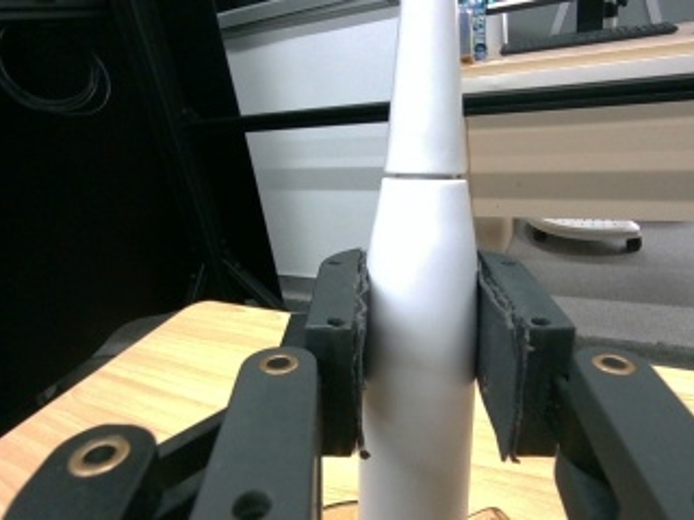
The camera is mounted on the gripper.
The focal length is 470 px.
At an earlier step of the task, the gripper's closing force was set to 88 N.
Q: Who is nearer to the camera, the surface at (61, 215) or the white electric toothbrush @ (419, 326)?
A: Between the white electric toothbrush @ (419, 326) and the surface at (61, 215), the nearer to the camera turns out to be the white electric toothbrush @ (419, 326).
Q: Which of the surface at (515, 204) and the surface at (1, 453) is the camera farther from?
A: Of the surface at (515, 204) and the surface at (1, 453), the one sitting further away is the surface at (515, 204).
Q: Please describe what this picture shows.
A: A dark two-jawed gripper holds a smooth, white, tapered object upright above a light wooden surface, with a desk and a keyboard in the background.
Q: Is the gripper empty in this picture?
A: No, it is not.
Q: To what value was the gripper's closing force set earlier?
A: The gripper's closing force was set to 88 N.
